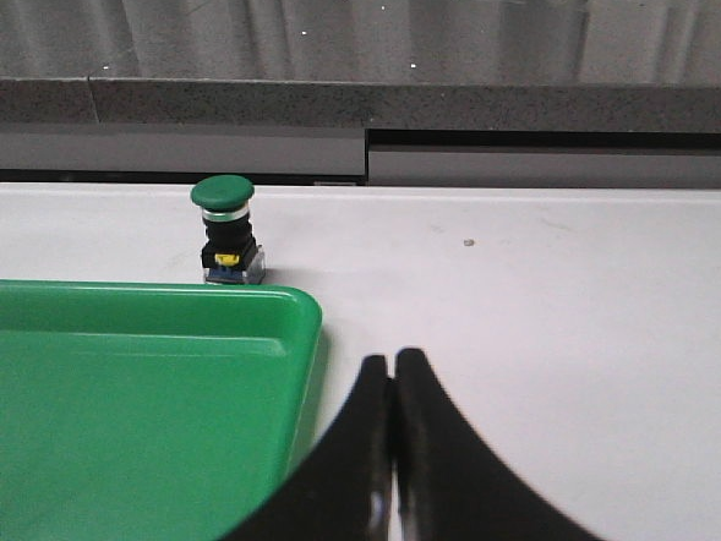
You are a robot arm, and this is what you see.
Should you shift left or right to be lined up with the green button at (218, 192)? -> Going by the photo, left.
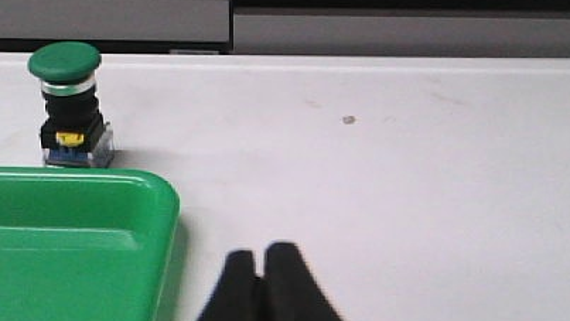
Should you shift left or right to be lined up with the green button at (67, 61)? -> Going by the photo, left.
